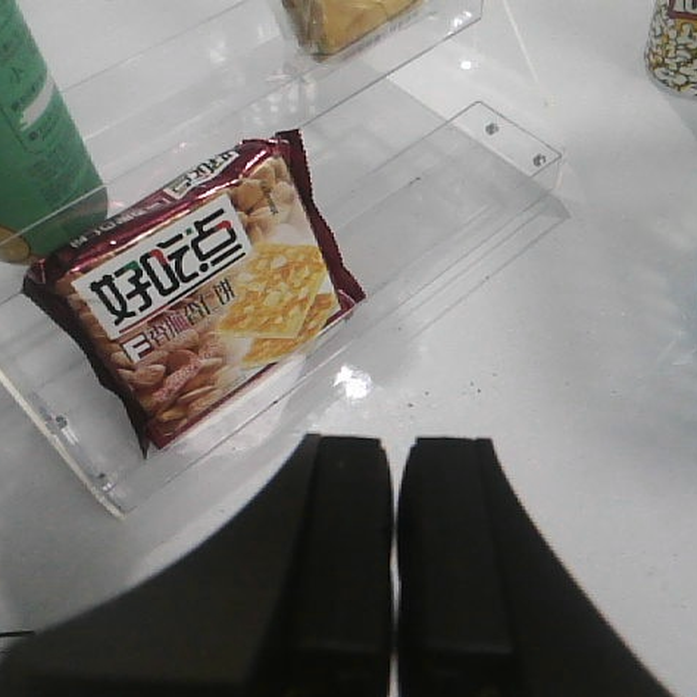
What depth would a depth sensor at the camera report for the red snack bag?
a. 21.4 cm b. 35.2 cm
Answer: b.
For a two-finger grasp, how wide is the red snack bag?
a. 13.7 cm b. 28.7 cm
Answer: a.
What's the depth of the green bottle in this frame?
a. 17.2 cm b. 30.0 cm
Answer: b.
